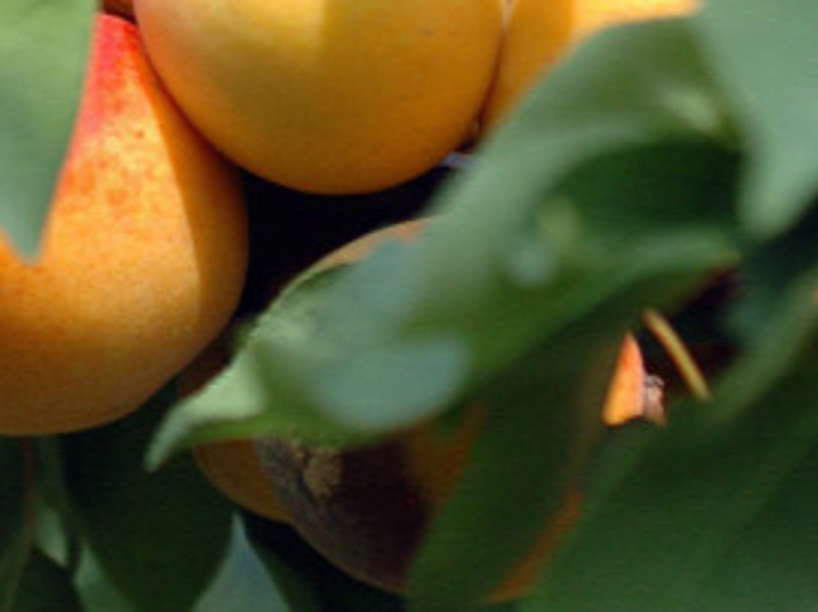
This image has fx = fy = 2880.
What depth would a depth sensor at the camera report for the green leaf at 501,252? 25.7 centimeters
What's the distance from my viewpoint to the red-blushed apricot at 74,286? 32.6 centimeters
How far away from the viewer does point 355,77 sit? 32.2 centimeters
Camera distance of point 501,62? 33.0 centimeters
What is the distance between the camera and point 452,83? 32.7 centimeters
